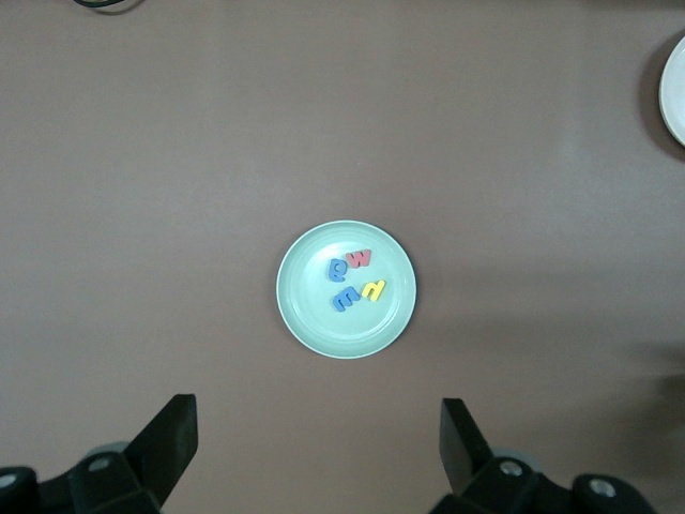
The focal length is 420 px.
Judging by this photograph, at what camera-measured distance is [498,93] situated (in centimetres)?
59.4

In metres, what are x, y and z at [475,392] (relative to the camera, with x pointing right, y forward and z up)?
(0.195, 0.622, -0.197)

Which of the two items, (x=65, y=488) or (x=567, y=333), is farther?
(x=567, y=333)

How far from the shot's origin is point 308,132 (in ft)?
1.990

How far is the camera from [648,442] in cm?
61.8

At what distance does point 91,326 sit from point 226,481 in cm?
31.9

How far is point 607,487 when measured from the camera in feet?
0.309

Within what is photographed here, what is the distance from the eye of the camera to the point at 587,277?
0.606 m

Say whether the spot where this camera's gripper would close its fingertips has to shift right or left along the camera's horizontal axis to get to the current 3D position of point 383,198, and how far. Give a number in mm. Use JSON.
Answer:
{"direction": "right", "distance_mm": 66}

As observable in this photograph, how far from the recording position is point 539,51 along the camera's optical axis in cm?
58.9

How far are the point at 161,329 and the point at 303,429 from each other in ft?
0.875

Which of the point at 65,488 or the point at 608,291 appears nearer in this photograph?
the point at 65,488

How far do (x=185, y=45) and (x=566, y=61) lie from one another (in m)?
0.553

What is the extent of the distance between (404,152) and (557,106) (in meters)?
0.229

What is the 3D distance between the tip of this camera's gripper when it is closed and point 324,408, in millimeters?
494

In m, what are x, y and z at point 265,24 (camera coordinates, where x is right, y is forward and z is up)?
(-0.116, 0.599, 0.345)

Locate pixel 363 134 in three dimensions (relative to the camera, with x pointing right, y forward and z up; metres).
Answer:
(0.025, 0.604, 0.185)

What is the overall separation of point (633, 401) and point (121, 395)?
0.779 meters

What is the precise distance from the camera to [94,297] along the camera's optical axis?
2.073ft

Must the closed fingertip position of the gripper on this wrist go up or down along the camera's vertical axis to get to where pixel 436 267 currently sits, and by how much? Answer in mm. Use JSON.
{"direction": "up", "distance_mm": 54}

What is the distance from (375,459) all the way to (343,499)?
81 millimetres

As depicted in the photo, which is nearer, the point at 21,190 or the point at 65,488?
the point at 65,488

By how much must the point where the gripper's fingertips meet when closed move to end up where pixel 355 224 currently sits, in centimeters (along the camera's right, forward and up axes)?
(2.5, 42.6, 11.5)

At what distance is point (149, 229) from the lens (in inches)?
24.52

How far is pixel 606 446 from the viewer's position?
2.035ft
